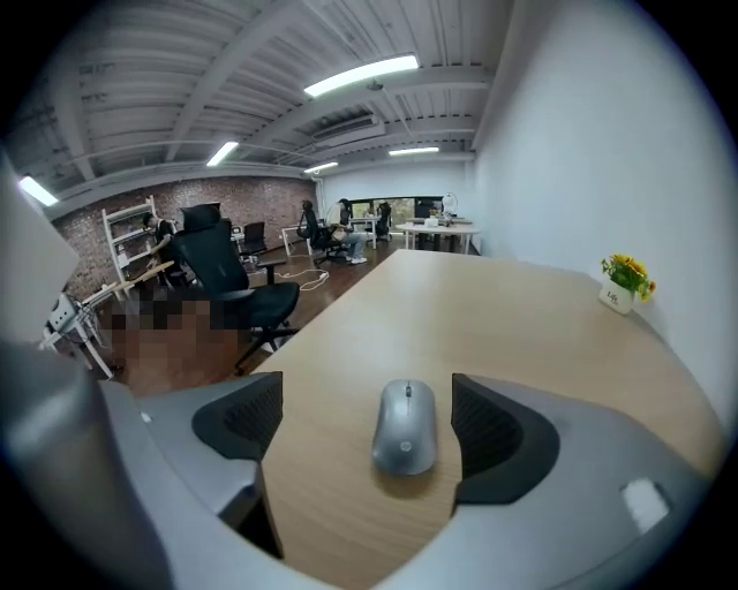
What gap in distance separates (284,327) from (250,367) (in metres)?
0.49

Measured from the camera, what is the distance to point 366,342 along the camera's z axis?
0.29 m

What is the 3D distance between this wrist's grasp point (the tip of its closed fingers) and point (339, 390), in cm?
13.3

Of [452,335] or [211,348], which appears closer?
[452,335]

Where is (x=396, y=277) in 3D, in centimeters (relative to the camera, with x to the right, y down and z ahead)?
(8.6, -5.4, 55.1)

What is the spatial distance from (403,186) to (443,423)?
6.00 meters

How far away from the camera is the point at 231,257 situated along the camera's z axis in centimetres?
108.6

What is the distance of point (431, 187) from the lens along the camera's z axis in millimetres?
4614

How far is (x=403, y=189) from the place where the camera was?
4.96 metres

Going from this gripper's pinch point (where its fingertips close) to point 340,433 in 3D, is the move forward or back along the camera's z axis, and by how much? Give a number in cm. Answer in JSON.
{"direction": "forward", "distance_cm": 5.3}

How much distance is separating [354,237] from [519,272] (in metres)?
2.76

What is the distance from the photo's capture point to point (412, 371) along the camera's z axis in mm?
233

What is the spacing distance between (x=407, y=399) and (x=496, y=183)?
3.21m

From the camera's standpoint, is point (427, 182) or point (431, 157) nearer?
point (431, 157)

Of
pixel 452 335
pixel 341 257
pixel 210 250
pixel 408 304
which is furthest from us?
pixel 341 257

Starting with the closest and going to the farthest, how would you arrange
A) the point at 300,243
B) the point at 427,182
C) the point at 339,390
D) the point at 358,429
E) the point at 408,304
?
the point at 358,429
the point at 339,390
the point at 408,304
the point at 427,182
the point at 300,243

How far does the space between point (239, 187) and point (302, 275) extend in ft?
11.98

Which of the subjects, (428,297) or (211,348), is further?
(211,348)

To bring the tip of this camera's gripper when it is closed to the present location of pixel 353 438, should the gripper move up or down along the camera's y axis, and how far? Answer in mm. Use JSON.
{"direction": "down", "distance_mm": 102}

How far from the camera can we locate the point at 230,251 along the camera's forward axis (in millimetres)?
1084

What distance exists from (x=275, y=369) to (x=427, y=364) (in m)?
0.23

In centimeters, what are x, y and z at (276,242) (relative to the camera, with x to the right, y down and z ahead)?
(-296.7, -164.3, 506.3)

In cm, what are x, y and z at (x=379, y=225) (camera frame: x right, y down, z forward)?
(27.5, -177.0, 430.3)

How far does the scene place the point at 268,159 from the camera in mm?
3942

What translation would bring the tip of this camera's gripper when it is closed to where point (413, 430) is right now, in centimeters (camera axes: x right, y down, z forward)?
(4.9, 7.7, 3.2)

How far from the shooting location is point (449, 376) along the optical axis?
21.8 cm

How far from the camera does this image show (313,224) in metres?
2.80
